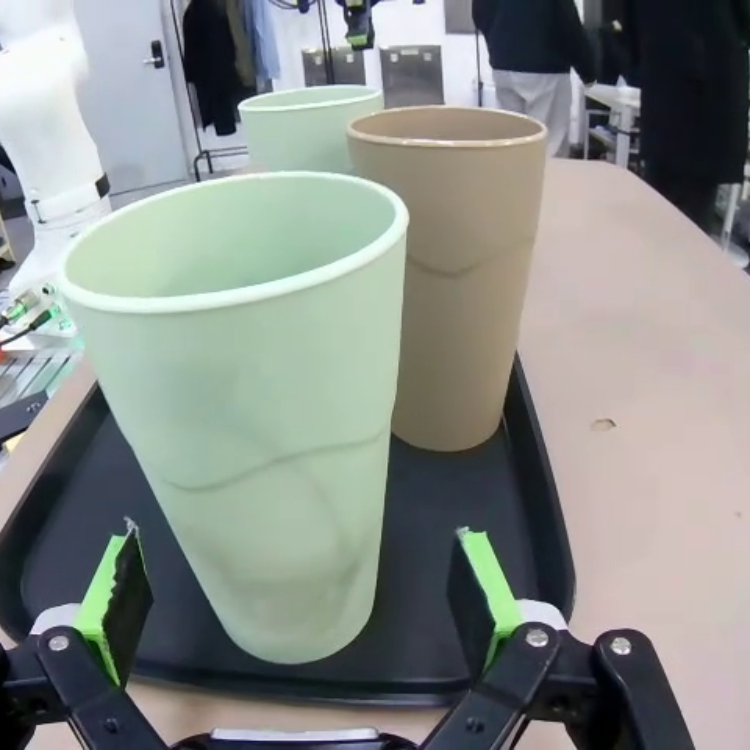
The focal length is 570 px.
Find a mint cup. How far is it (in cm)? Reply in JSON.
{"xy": [233, 303], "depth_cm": 9.8}
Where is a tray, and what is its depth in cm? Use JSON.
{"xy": [494, 488], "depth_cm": 25.7}
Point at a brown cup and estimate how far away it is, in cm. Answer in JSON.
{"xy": [466, 167], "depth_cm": 18.4}
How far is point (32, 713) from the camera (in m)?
0.089
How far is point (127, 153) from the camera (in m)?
3.823
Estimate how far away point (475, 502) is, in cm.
25.2
